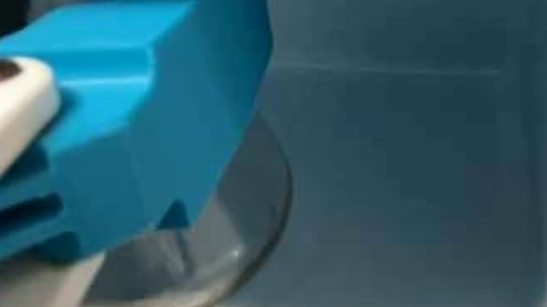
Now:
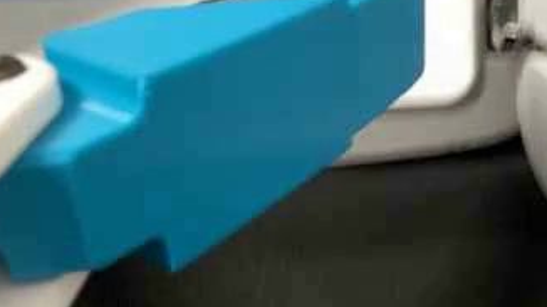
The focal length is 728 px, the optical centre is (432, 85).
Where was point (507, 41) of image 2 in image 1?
out of view
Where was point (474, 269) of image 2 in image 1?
out of view
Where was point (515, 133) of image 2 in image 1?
out of view
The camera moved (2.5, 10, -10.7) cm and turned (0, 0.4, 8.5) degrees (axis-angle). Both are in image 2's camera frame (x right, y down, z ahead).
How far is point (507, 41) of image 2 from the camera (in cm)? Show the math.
Same point in image 1: out of view, so can't triangulate
Depth by eye ≈ 22.3 cm
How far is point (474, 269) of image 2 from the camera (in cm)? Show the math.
Same point in image 1: out of view, so can't triangulate
Depth by eye ≈ 22.0 cm
